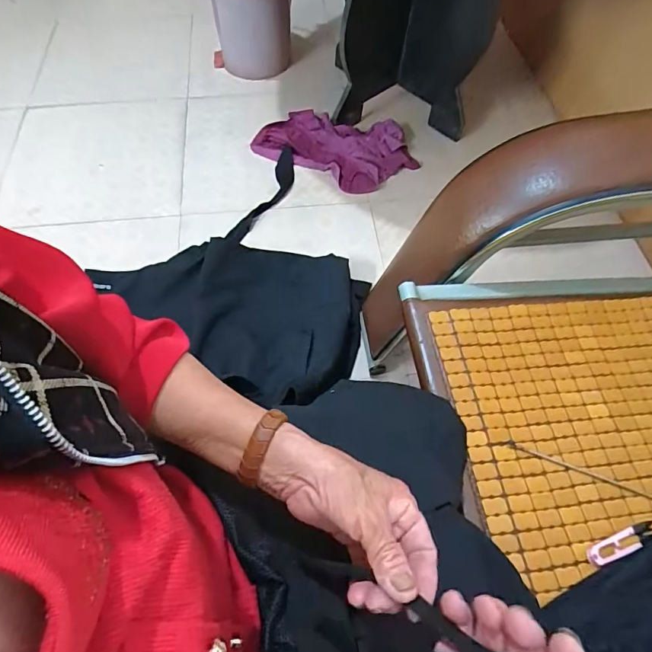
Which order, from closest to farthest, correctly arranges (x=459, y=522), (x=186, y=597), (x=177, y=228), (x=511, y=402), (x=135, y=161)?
1. (x=186, y=597)
2. (x=459, y=522)
3. (x=511, y=402)
4. (x=177, y=228)
5. (x=135, y=161)

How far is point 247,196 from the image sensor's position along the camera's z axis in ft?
3.959

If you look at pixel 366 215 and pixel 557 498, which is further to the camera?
pixel 366 215

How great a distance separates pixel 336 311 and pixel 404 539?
666 millimetres

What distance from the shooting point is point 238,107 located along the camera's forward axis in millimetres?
1363

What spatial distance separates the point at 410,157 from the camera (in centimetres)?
123.7

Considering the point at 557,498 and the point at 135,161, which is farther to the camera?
the point at 135,161

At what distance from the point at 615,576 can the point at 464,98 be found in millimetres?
1169

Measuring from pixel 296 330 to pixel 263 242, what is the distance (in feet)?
1.003

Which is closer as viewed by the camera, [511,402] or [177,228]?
[511,402]

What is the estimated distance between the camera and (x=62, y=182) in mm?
1217

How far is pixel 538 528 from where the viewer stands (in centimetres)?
49.3

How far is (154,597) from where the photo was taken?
0.594 ft

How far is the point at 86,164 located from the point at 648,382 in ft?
4.615

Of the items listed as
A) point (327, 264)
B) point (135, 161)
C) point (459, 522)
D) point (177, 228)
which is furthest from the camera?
point (135, 161)

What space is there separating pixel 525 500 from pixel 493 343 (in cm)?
19.8

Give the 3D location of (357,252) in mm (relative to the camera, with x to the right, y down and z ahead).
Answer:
(75, -183, 1080)

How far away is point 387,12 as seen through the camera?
107.6 cm

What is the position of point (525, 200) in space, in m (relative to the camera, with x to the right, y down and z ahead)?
(0.256, -0.163, 0.576)

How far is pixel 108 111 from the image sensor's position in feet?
4.213

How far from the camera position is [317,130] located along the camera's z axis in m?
1.241

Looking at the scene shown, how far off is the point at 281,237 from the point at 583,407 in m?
0.757

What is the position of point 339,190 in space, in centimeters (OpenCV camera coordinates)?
(3.3, -37.8, 120.4)
